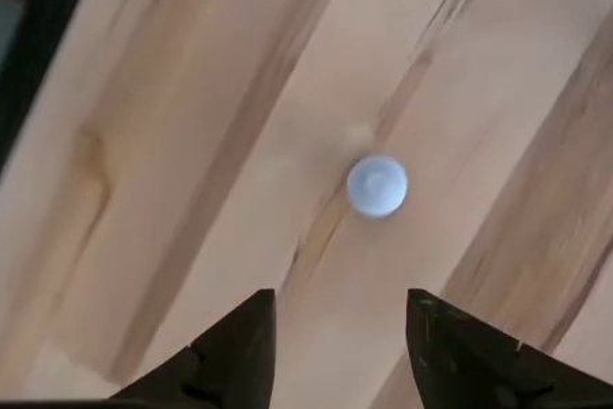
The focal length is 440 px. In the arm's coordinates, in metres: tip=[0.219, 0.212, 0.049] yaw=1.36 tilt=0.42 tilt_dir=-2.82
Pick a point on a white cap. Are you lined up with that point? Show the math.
White cap: pixel (379, 200)
Going straight down, the gripper lands at: (363, 281)
Gap right in the picture ≈ 0.007 m
Gap up in the picture ≈ 0.028 m
Picture right, in the arm's axes = (cos(yaw), sin(yaw)) = (cos(1.36), sin(1.36)) = (0.209, 0.978)
Picture up, in the arm's axes = (-sin(yaw), cos(yaw)) = (-0.978, 0.209)
Move = gap right × picture right + gap up × picture up = 0.007 × (0.209, 0.978) + 0.028 × (-0.978, 0.209) = (-0.026, 0.013) m
New position = tip + move = (0.219, 0.212) + (-0.026, 0.013) = (0.193, 0.225) m
Distance to move = √((-0.026)² + 0.013²) = 0.029 m
Lined up (within 0.02 m)? 0.029 ≥ 0.02, so no
